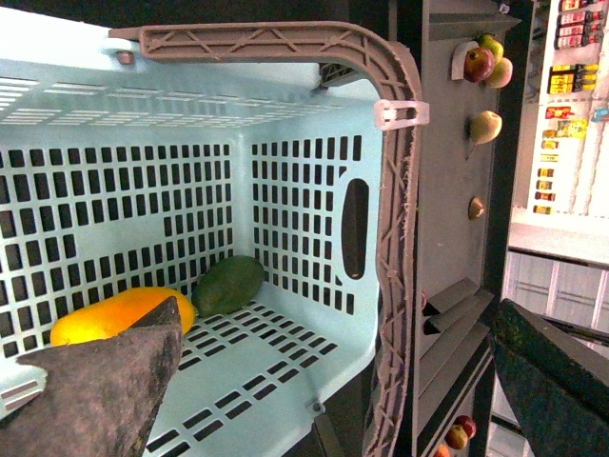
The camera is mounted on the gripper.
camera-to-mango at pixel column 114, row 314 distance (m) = 0.341
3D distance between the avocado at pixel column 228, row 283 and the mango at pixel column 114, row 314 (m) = 0.124
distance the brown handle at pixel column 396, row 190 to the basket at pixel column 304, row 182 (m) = 0.264
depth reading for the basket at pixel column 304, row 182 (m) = 0.415
